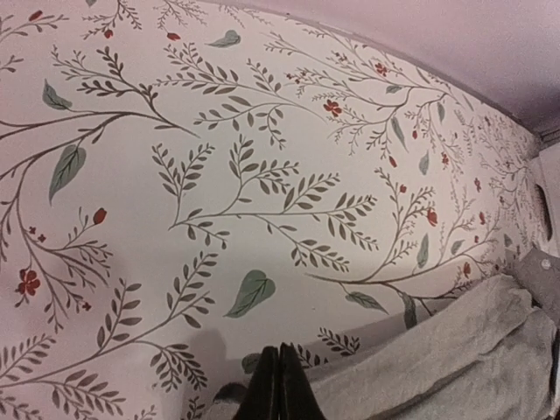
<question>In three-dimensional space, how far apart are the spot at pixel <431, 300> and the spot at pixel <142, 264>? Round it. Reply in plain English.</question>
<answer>Measured in 3D, the distance from the spot at pixel <431, 300> to the spot at pixel <142, 264> is 8 inches.</answer>
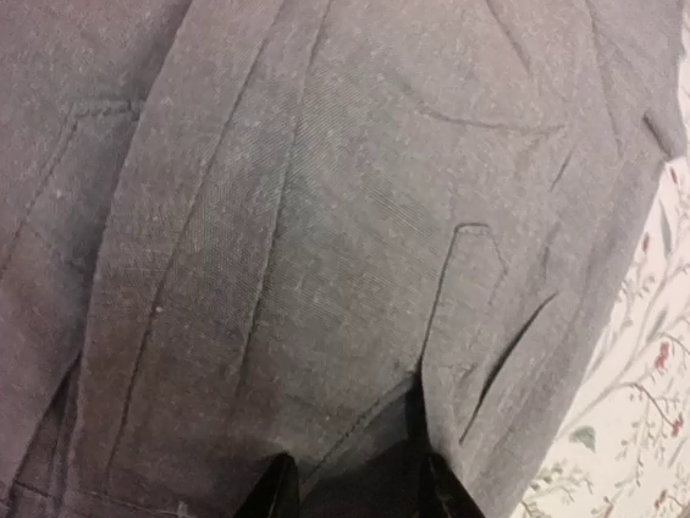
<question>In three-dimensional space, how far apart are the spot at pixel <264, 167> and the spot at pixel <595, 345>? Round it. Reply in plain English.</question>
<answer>Measured in 3D, the distance from the spot at pixel <264, 167> to the spot at pixel <595, 345> is 5 inches.</answer>
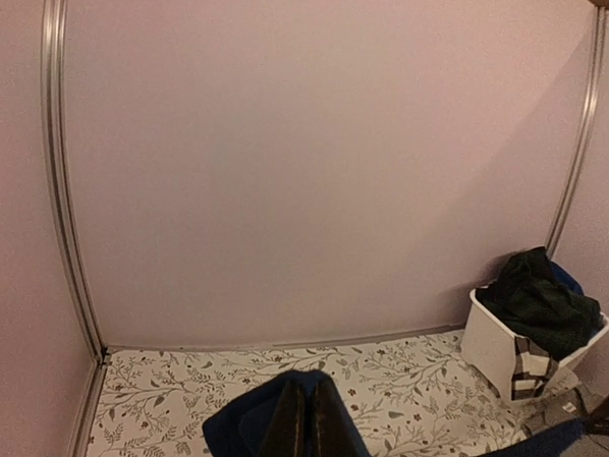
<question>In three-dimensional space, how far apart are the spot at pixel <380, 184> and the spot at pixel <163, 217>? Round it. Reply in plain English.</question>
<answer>Measured in 3D, the distance from the spot at pixel <380, 184> to the spot at pixel <163, 217> is 16 inches.</answer>
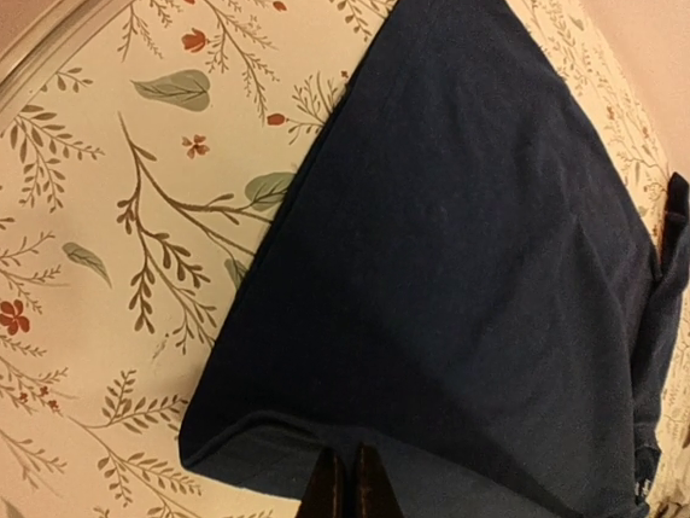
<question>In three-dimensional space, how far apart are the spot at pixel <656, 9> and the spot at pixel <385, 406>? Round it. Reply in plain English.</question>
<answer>Measured in 3D, the distance from the spot at pixel <656, 9> to the spot at pixel <385, 406> is 18 inches.</answer>
